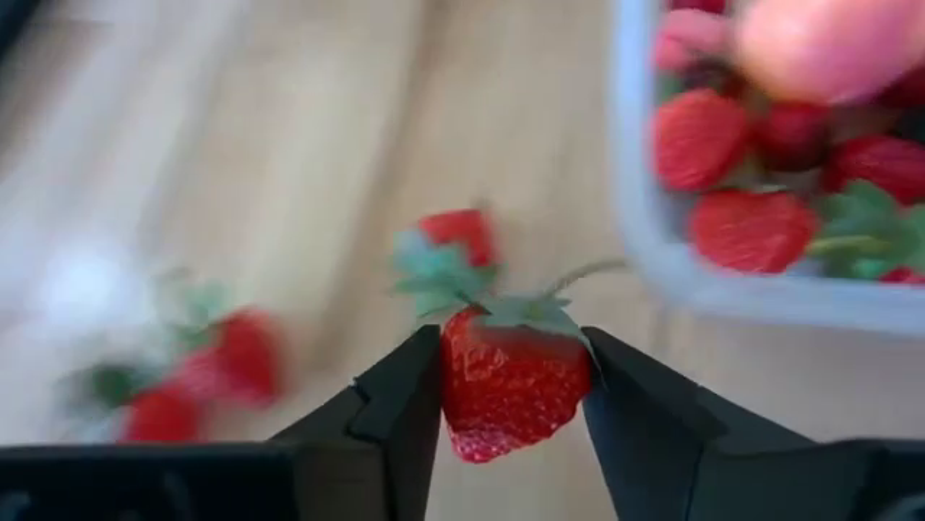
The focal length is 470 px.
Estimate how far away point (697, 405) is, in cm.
6.8
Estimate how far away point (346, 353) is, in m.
0.167
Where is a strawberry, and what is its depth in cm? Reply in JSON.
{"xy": [701, 129], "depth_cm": 14.7}
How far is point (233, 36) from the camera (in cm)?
23.9
